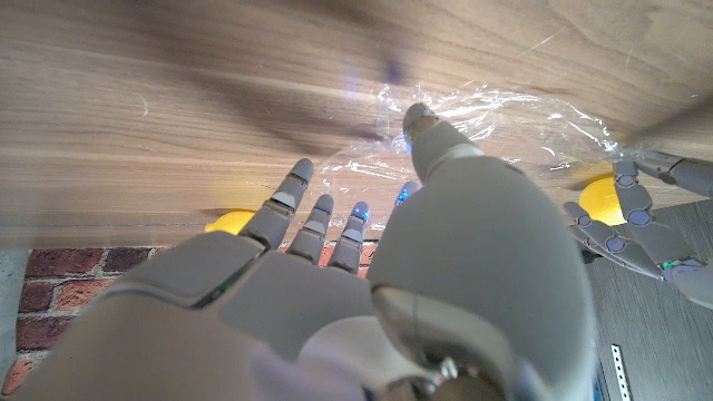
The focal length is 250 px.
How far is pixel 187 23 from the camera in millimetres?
102

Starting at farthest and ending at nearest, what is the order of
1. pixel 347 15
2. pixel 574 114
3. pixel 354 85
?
pixel 574 114
pixel 354 85
pixel 347 15

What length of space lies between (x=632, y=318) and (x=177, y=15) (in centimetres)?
233.4

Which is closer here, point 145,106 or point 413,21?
point 413,21

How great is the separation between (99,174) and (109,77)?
0.517 feet

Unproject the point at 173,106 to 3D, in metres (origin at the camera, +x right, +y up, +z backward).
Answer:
(-0.112, 0.057, -0.147)

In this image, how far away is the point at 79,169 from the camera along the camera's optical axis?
8.55 inches

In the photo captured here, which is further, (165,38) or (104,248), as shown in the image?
(104,248)

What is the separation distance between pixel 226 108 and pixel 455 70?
13.6cm

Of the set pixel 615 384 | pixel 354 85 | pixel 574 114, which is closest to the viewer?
pixel 354 85

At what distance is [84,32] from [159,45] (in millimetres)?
26

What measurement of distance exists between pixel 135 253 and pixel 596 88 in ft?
2.79

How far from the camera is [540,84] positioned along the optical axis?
150 mm

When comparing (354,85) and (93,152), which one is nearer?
(354,85)

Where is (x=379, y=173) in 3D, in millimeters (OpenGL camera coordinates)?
(19, 34, -253)

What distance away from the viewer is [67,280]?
557 mm

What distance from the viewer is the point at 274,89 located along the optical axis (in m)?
0.14

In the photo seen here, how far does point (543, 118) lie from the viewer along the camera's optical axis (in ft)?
0.58

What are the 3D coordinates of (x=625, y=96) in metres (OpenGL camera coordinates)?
(0.179, 0.071, -0.168)

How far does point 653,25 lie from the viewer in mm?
117

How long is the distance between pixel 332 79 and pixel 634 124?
250mm

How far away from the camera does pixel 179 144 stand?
7.43 inches

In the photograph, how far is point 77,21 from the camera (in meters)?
0.10
